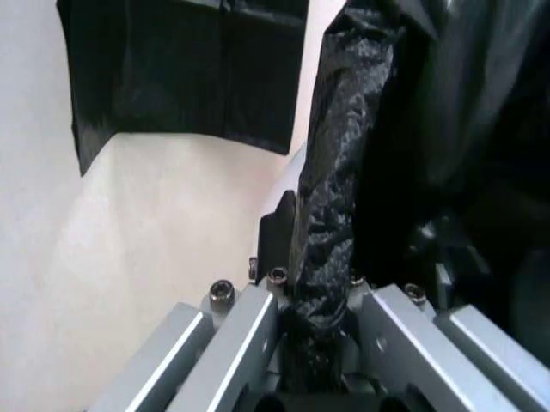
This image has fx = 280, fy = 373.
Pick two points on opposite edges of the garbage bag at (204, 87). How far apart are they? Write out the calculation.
Physical size: about 21.9 cm
Edge pixels: (71, 87), (296, 87)
Apparent size = 296 - 71 = 225 px
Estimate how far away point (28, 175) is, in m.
0.311
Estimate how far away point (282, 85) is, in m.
0.324
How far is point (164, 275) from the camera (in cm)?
43.5
